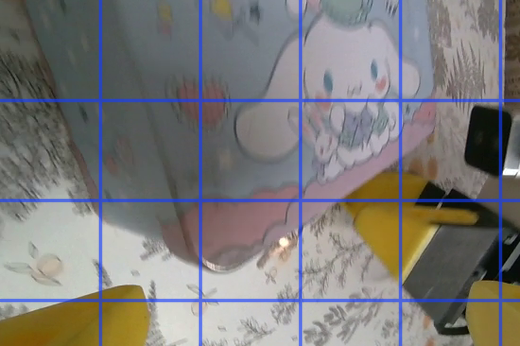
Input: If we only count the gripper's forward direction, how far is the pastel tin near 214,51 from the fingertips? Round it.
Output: Around 4 centimeters
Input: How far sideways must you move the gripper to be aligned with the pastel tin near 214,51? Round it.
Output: 3 centimeters left
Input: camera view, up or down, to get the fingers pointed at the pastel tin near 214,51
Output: Up
